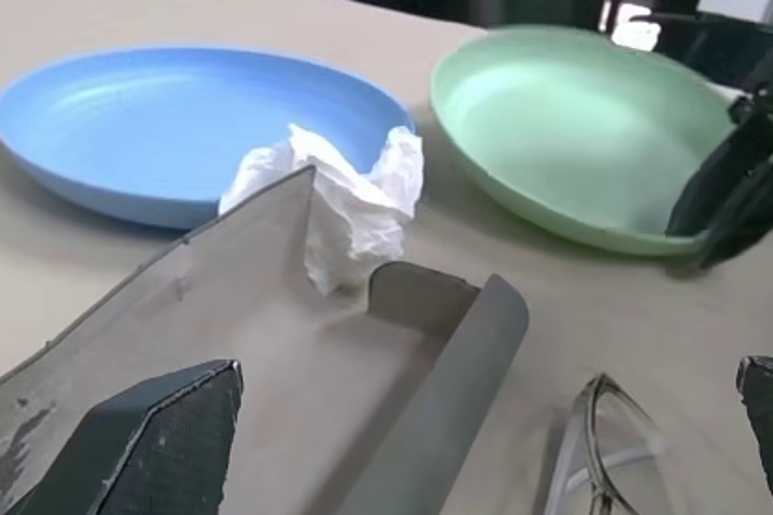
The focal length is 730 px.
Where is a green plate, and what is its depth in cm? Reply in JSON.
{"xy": [582, 132], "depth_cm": 43.0}
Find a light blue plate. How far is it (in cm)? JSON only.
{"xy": [117, 125], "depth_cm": 37.3}
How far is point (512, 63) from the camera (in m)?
0.45
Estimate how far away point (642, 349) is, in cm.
27.8
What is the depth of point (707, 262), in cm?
32.7
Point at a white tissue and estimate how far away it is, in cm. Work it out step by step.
Location: (360, 215)
Opposite edges: (279, 143), (403, 240)
Size in the image = √((403 - 279)² + (240 - 143)²) = 157 px
Physical size ≈ 6.0 cm
Depth = focal length × physical size / size in the image = 730 × 6.0 / 157 = 27.9 cm
